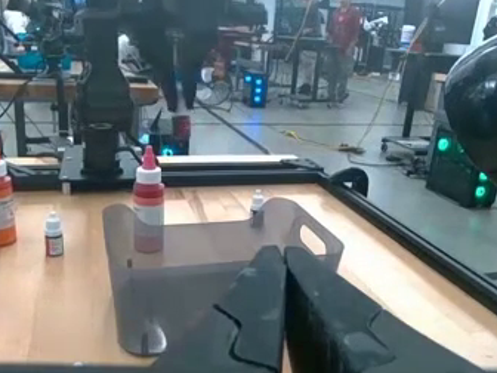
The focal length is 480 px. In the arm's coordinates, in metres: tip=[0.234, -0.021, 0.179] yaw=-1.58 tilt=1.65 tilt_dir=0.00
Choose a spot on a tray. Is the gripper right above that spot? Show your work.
Tray: pixel (195, 267)
Going straight down, the gripper lands: below the image
Offset right in the image ≈ -0.035 m
Offset up in the image ≈ 0.246 m
Image right, in the arm's axes = (cos(yaw), sin(yaw)) = (cos(-1.58), sin(-1.58)) = (-0.009, -1.000)
Image up, in the arm's axes = (-sin(yaw), cos(yaw)) = (1.000, -0.009)
Move = offset right × image right + offset up × image up = -0.035 × (-0.009, -1.000) + 0.246 × (1.000, -0.009) = (0.246, 0.033) m
Goal = tip + move = (0.234, -0.021) + (0.246, 0.033) = (0.480, 0.012) m
Distance to move = √(0.246² + 0.033²) = 0.248 m
Lined up (within 0.02 m)? 0.248 ≥ 0.02, so no
